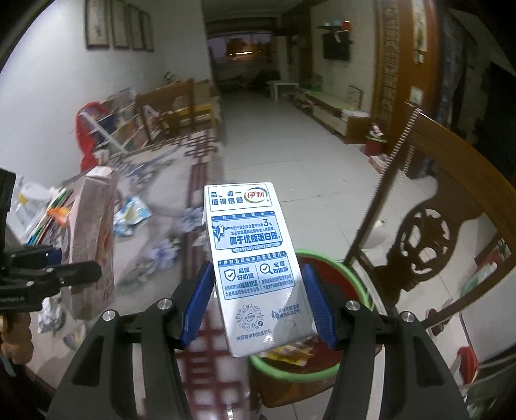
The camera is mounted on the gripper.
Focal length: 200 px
**Question:** What's the grasp width for the milk carton at [255, 258] (inches)?
**Answer:** 2.0

**Question:** How far from the camera would you say the milk carton at [255, 258] is (inches)?
**Answer:** 4.4

**Question:** Quick one: the tabletop at [155, 258] or the green-rimmed bin at [342, 268], which is farther out from the camera?
**Answer:** green-rimmed bin

